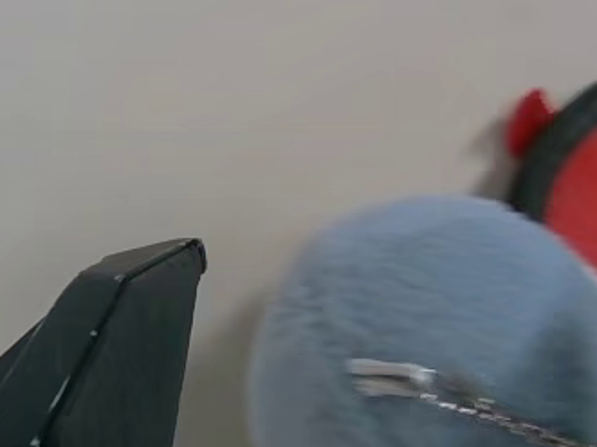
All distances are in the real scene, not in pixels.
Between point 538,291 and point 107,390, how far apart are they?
0.07m

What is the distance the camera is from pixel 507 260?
0.12m

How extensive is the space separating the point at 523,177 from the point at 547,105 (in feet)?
0.12

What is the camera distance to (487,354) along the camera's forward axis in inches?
4.35

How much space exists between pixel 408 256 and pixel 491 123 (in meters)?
0.12

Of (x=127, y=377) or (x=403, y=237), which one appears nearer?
(x=127, y=377)

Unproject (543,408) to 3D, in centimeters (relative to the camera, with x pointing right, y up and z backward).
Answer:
(3.7, -2.8, -10.6)

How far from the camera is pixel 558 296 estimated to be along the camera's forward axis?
117 millimetres

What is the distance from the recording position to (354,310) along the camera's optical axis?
0.12 m

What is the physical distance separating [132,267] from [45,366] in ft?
0.06

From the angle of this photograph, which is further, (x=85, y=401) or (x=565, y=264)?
(x=565, y=264)

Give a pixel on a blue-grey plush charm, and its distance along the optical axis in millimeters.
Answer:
(453, 361), 110 millimeters

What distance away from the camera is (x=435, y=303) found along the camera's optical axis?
0.12 m

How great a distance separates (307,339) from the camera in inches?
4.58

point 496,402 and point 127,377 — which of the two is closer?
point 127,377

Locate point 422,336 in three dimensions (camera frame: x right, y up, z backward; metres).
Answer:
(0.020, -0.018, -0.112)

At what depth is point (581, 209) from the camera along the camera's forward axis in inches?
7.70

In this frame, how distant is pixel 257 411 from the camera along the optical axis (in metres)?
0.12
